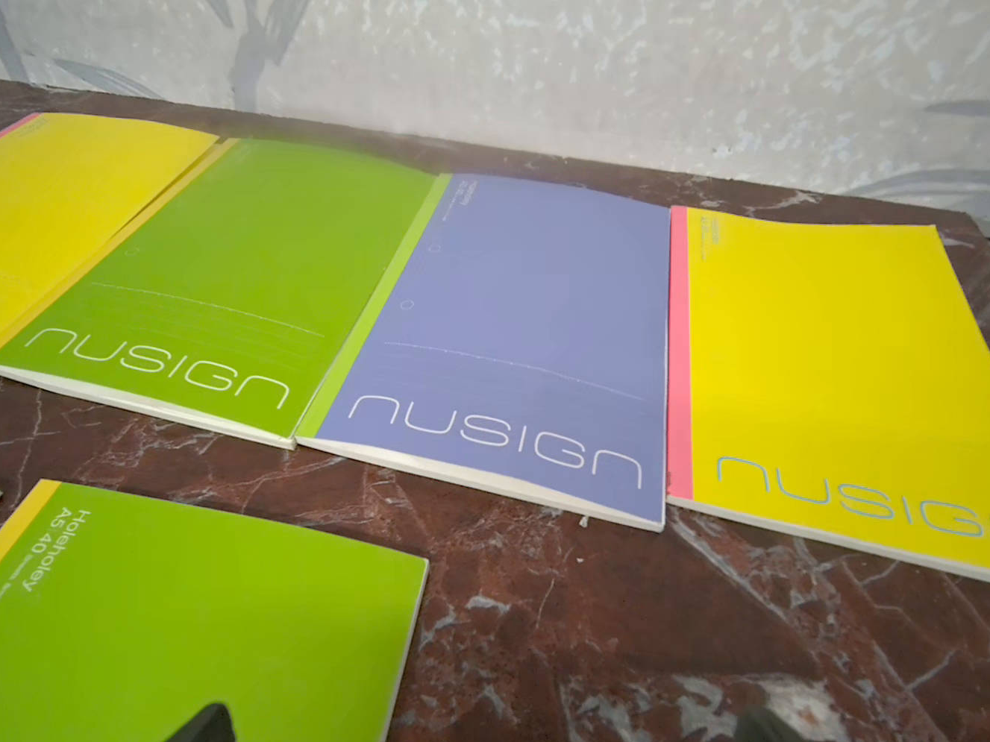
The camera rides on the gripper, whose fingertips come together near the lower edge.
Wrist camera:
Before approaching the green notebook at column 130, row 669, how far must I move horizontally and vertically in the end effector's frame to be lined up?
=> 108 mm left, 39 mm down.
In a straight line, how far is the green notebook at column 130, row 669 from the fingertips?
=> Approximately 123 mm.
